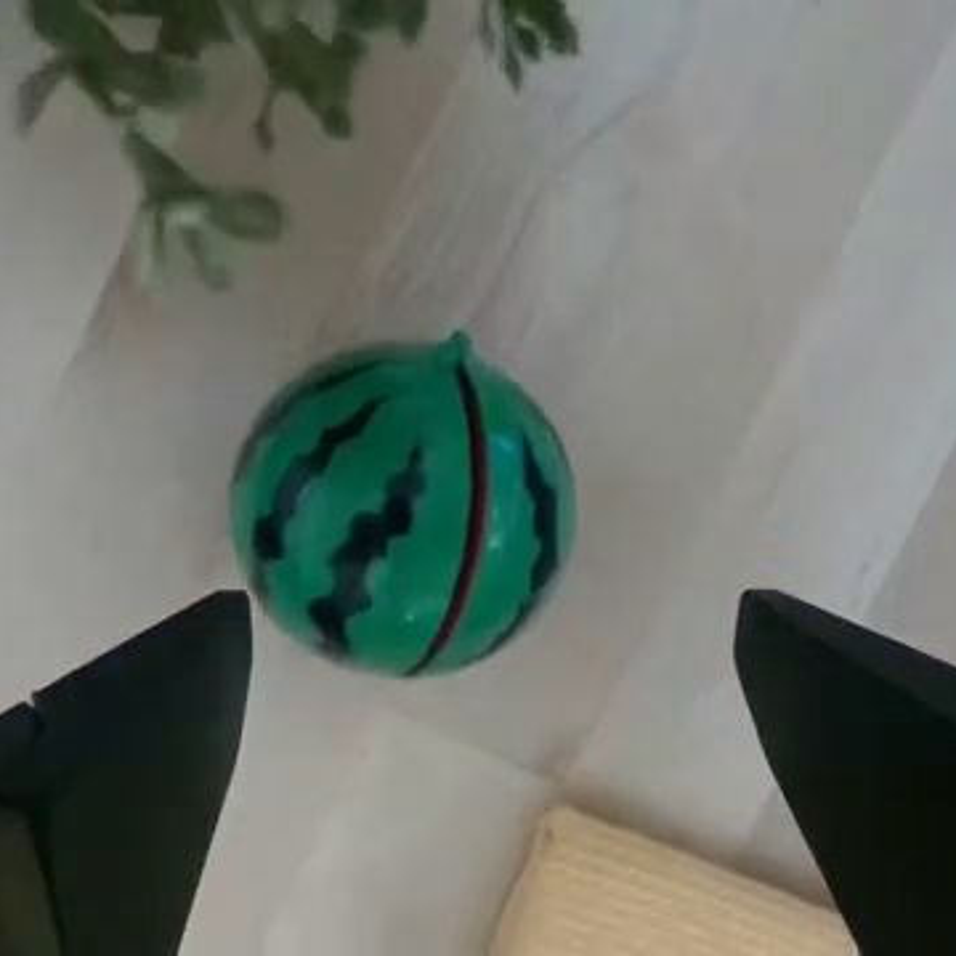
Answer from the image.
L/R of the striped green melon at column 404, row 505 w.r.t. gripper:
left
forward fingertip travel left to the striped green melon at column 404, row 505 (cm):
3.0
